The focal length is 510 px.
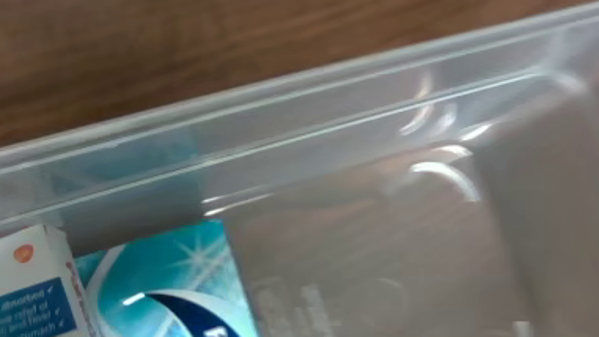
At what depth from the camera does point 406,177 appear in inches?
8.77

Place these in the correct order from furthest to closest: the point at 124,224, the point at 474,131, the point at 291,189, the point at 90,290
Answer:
1. the point at 474,131
2. the point at 291,189
3. the point at 124,224
4. the point at 90,290

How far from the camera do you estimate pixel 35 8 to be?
0.206 metres

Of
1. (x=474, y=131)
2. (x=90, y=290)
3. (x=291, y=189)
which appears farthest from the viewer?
(x=474, y=131)

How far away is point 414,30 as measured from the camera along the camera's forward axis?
0.801ft

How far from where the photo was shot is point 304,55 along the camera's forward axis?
0.227 m

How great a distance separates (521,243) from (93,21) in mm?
205

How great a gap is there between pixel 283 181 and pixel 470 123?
8.8 centimetres

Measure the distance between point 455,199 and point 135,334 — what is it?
14.4cm

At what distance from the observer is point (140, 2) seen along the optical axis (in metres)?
0.217

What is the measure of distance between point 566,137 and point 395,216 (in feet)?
0.321

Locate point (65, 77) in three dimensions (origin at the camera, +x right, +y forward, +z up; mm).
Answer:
(-93, 201, 36)

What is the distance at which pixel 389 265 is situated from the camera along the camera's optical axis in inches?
8.30

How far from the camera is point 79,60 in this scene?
0.669 feet

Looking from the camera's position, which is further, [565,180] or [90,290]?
[565,180]

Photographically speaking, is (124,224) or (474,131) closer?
(124,224)

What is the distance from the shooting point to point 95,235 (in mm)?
180

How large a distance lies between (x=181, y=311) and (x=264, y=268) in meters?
0.047

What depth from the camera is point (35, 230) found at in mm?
132

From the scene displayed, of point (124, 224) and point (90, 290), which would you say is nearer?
point (90, 290)

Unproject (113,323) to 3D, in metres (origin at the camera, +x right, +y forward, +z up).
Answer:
(-0.057, 0.152, -0.048)

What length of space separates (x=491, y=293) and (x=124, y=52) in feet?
0.602

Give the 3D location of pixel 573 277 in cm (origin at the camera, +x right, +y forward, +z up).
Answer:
(12.2, 22.9, -4.9)
